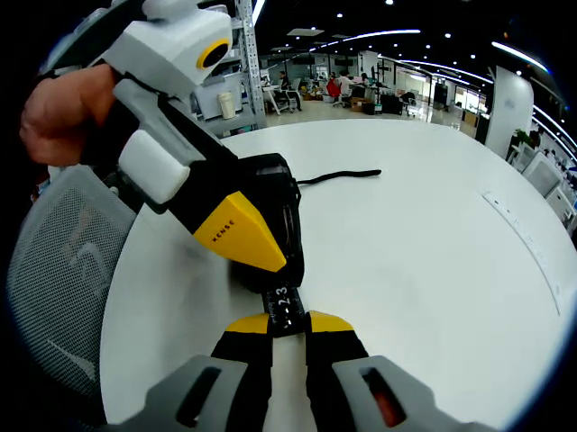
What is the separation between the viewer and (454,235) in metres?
0.157

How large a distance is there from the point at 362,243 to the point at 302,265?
73mm

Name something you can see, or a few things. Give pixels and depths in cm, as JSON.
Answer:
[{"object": "blade", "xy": [283, 304], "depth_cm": 11.2}]

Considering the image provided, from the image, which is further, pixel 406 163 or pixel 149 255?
pixel 406 163

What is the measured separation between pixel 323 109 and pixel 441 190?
457.5 cm

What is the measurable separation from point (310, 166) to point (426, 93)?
604.0 centimetres

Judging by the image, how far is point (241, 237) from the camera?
88 millimetres

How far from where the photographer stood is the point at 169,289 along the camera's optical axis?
14.4 cm

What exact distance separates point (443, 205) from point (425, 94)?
599.0cm

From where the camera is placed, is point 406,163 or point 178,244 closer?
point 178,244

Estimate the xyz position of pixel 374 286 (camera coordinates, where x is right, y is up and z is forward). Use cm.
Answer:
(6.5, -5.1, 13.4)

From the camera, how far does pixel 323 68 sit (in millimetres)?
4408

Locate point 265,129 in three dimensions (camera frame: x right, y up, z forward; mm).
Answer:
(-72, 257, 477)

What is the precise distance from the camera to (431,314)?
0.348 feet

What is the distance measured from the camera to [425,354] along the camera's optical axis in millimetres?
85

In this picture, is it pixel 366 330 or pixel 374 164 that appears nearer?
pixel 366 330

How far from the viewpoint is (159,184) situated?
2.65 inches

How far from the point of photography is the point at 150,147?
2.36 inches
